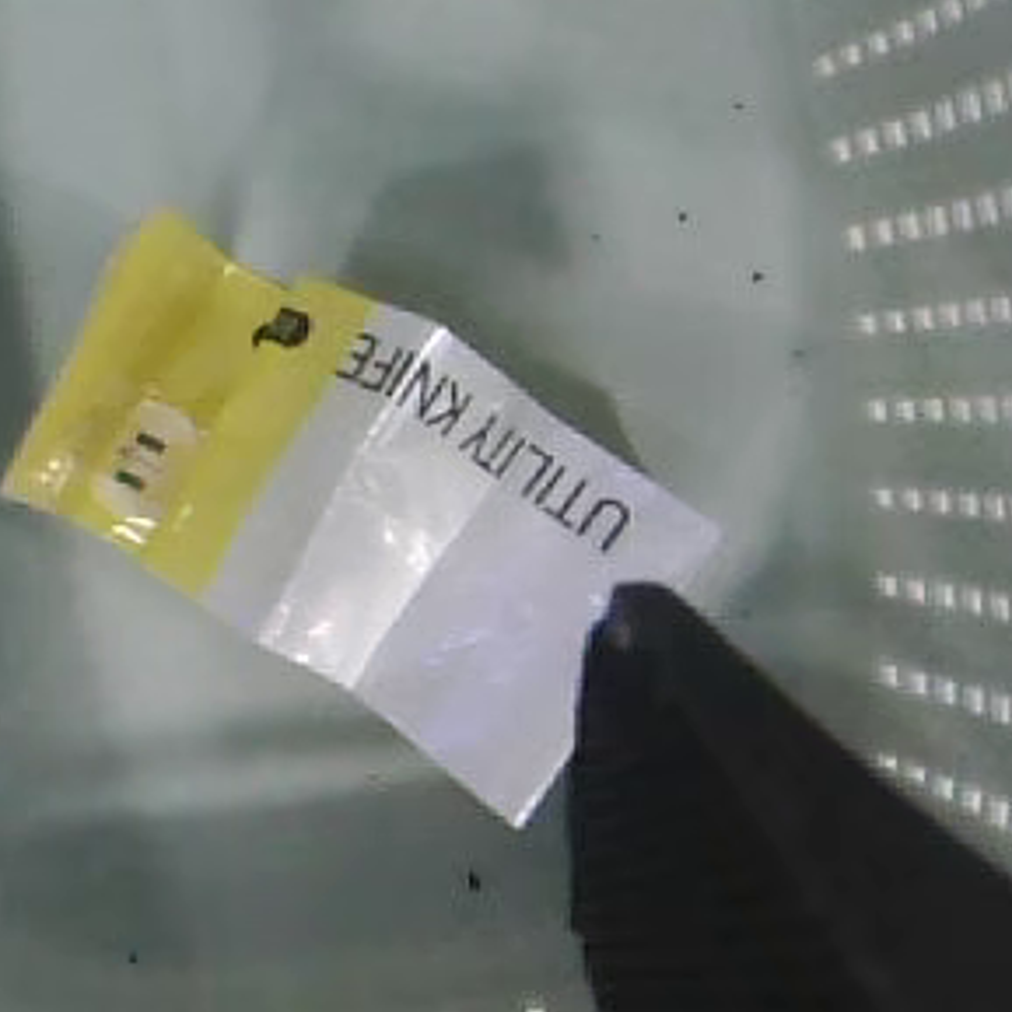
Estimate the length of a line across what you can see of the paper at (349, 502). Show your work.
Real size ≈ 4.0 cm
Endpoints: (260, 641), (456, 338)
Size in pixels = √((456 − 260)² + (641 − 338)²) = 361 px
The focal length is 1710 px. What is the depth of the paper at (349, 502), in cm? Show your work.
Distance = focal length × real size ÷ size in pixels = 1710 × 4.0 ÷ 361 = 18.9 cm
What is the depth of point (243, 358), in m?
0.197
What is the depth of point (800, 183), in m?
0.211
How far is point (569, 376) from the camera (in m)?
0.218
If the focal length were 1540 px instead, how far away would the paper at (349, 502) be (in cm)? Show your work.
Distance = focal length × real size ÷ size in pixels = 1540 × 4.0 ÷ 361 = 17.1 cm
